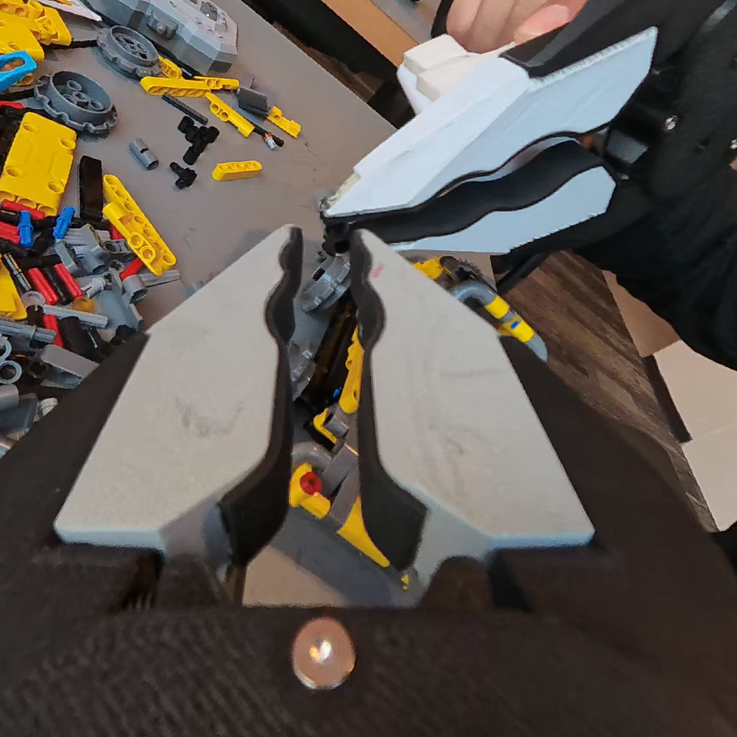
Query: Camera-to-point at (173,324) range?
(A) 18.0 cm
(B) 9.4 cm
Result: (B)
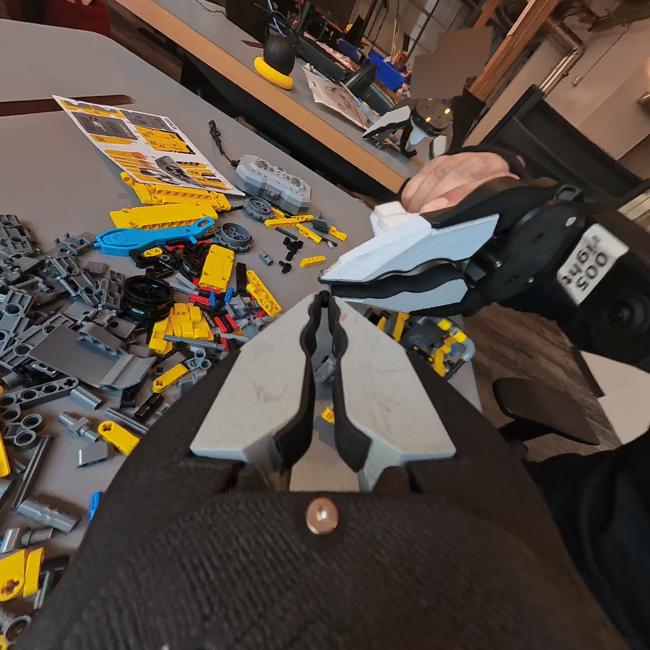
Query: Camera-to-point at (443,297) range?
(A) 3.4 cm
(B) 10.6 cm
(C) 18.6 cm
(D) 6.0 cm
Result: (C)
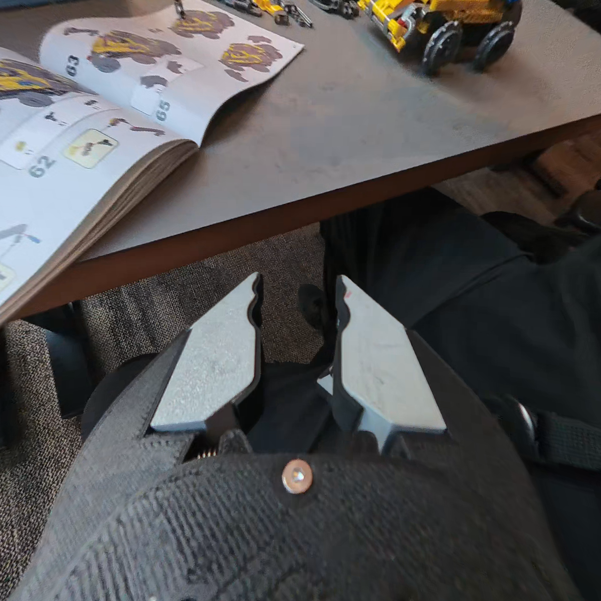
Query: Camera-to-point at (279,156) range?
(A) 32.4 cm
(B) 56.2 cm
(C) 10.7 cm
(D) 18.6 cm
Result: (D)
